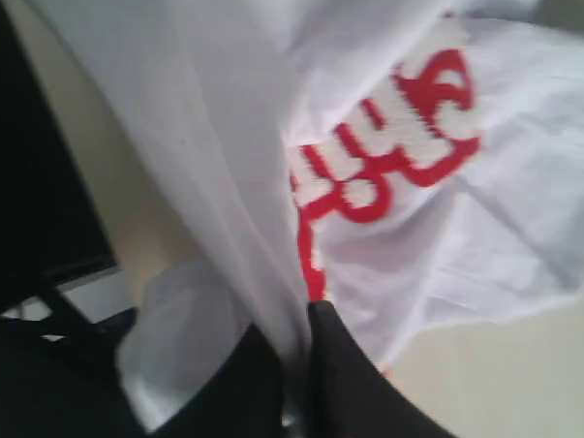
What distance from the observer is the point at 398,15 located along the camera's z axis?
27.9 cm

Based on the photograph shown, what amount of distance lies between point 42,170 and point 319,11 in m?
0.203

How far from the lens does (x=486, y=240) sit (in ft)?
1.061

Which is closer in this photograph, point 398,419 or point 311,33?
point 398,419

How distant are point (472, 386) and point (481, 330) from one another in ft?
0.129

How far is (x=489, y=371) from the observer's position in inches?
13.42

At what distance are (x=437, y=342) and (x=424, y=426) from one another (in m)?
0.286

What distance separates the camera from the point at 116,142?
1.006 feet

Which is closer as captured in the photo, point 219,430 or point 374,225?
point 219,430

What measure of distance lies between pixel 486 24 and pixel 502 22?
0.034ft

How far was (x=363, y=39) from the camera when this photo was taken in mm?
282

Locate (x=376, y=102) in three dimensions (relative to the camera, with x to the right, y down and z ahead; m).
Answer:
(0.053, -0.074, 0.300)

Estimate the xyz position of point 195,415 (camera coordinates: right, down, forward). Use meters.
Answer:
(-0.014, 0.029, 0.071)

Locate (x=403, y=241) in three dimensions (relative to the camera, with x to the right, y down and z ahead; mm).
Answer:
(72, 15, 308)

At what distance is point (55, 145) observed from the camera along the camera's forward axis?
1.011 feet

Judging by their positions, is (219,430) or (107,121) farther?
(107,121)

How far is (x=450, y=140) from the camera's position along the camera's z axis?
297 mm

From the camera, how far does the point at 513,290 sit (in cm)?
32.4

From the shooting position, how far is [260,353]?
0.297ft

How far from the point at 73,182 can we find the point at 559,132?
1.062 feet

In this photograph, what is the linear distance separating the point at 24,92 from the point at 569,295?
38.1 cm
